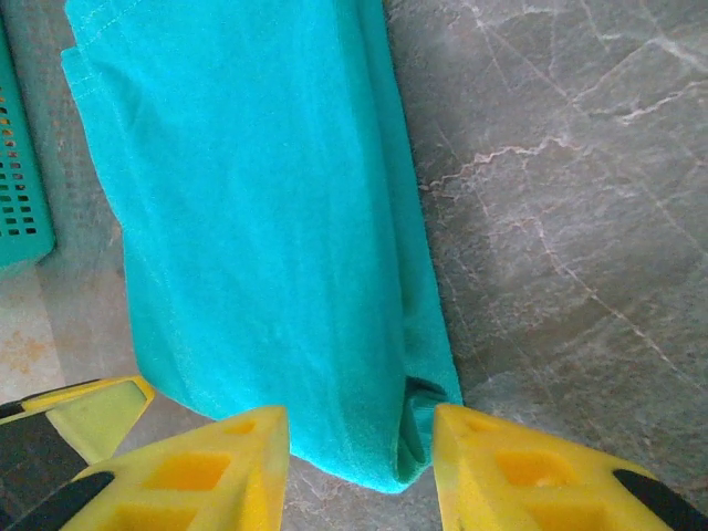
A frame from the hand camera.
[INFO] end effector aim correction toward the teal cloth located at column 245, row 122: left by 3.6 centimeters / up by 5.3 centimeters
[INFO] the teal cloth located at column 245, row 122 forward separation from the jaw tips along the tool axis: 7.0 centimeters
